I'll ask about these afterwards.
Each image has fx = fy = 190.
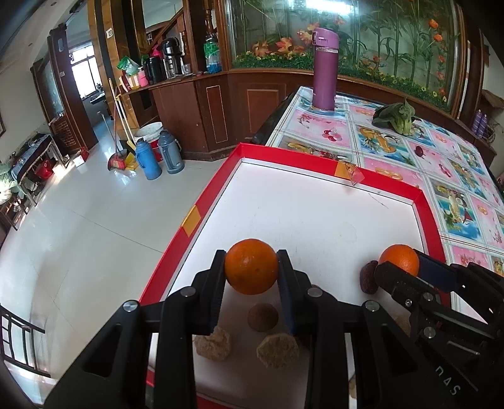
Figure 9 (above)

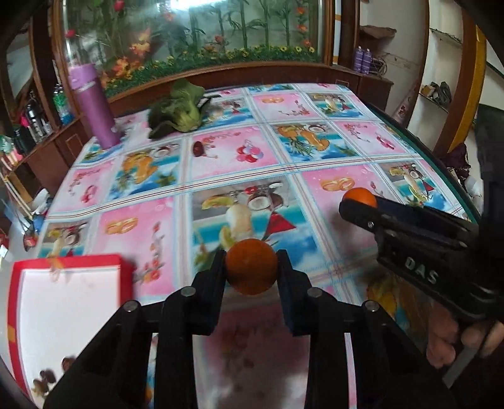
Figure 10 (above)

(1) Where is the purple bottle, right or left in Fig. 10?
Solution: left
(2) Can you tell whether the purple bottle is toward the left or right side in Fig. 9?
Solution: right
